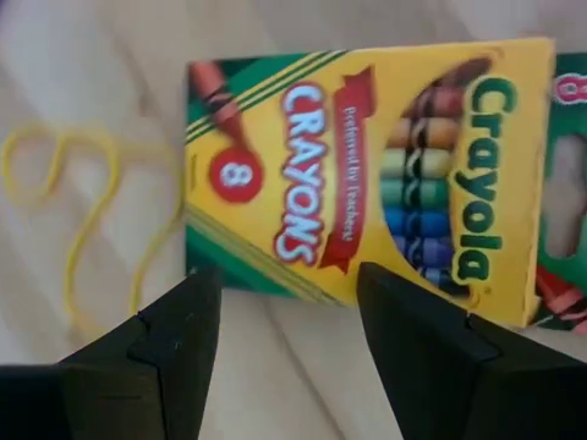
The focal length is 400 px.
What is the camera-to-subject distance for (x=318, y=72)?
0.379 ft

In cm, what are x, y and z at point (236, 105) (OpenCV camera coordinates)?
(-1.8, -3.6, 12.3)

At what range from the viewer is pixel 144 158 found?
0.156 metres

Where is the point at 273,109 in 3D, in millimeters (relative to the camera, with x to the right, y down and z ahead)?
(-6, -33, 120)

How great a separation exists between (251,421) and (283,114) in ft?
0.386

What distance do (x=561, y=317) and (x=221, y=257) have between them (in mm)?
98

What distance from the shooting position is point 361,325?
0.140 meters

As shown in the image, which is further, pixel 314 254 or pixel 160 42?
pixel 160 42

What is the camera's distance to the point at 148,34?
0.492 feet

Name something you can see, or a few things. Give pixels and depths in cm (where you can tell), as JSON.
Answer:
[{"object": "thin yellow rubber band", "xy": [87, 232]}, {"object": "yellow-and-green crayon box", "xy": [385, 183], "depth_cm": 11.4}]

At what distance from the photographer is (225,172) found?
0.125m

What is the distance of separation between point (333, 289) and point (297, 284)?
0.036 feet

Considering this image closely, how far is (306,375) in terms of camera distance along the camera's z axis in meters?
0.148

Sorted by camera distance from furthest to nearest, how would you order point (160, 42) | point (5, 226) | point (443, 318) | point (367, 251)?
point (5, 226) → point (160, 42) → point (367, 251) → point (443, 318)

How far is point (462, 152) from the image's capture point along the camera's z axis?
10.9 centimetres

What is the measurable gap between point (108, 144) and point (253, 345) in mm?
101

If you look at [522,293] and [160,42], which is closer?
[522,293]

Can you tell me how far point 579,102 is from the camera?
0.354 feet
